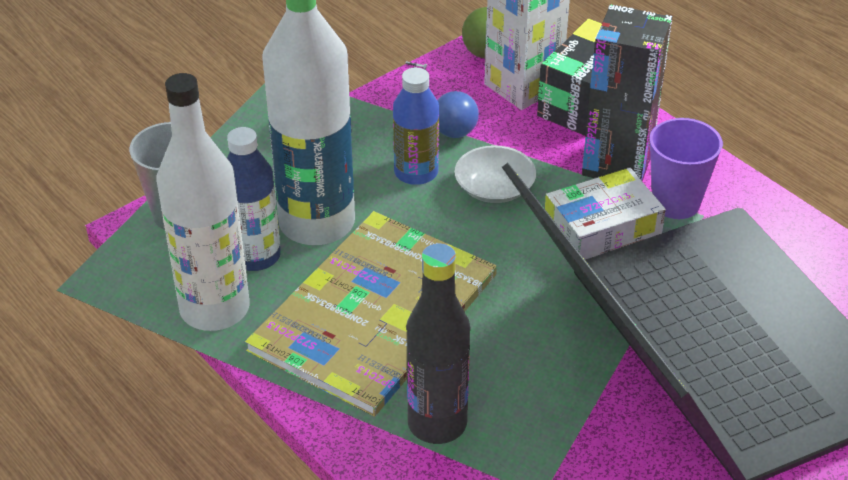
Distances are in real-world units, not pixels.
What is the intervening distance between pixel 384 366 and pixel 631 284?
29.1 centimetres

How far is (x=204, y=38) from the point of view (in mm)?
3078

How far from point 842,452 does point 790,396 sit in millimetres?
75

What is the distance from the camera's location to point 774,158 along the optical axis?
2.786 m

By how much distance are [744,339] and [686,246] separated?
147 millimetres

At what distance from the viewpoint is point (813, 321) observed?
149.8cm

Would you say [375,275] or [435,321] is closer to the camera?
[435,321]

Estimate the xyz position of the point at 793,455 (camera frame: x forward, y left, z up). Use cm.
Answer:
(137.0, -35.7, -20.8)

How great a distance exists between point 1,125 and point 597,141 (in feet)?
5.306

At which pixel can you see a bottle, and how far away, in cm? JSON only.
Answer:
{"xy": [416, 129], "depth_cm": 161.6}

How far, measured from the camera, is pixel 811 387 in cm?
143.2

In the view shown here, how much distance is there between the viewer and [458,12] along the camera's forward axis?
3.147m

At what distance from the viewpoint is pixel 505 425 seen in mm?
1413

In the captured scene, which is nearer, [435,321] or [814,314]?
[435,321]

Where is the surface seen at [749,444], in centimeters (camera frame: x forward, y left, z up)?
(137.9, -31.7, -19.9)

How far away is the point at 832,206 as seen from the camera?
2.684m

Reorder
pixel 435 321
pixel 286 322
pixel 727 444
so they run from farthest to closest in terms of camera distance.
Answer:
pixel 286 322, pixel 727 444, pixel 435 321

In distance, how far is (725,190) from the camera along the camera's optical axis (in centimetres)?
166.7
